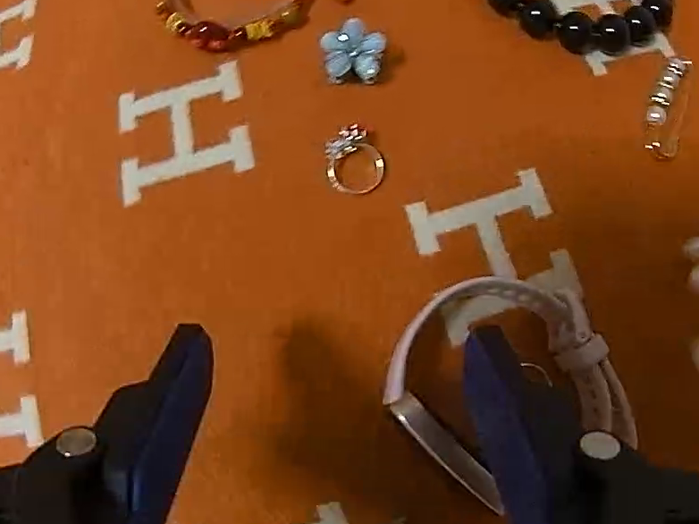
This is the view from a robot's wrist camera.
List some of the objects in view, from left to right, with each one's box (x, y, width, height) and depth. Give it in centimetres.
1. blue flower hair clip: [320, 18, 67, 66], 17.6 cm
2. silver ring: [325, 124, 61, 71], 17.5 cm
3. pink strap wristwatch: [383, 277, 254, 237], 13.2 cm
4. silver pearl safety pin: [644, 57, 48, 103], 17.7 cm

